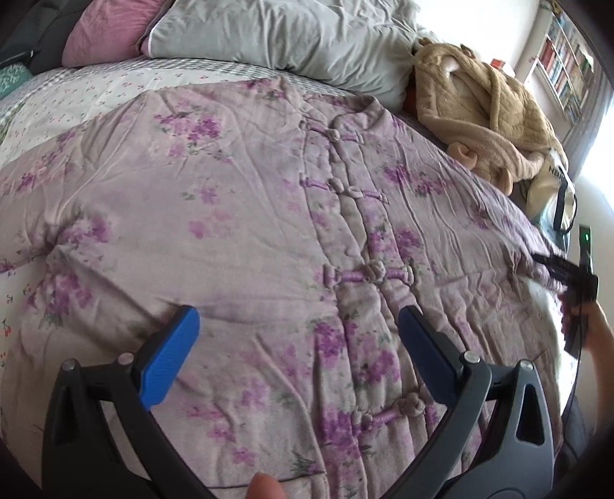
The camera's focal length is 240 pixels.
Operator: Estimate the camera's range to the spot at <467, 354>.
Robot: approximately 0.068 m
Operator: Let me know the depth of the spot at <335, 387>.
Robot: approximately 0.123 m
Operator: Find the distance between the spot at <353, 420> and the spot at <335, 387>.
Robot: approximately 0.026 m
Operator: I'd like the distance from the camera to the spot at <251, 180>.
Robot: approximately 0.203 m
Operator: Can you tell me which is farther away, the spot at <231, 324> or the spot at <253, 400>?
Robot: the spot at <231, 324>
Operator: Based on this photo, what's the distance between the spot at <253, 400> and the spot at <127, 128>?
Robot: approximately 0.266 m
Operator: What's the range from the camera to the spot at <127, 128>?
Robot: approximately 0.178 m
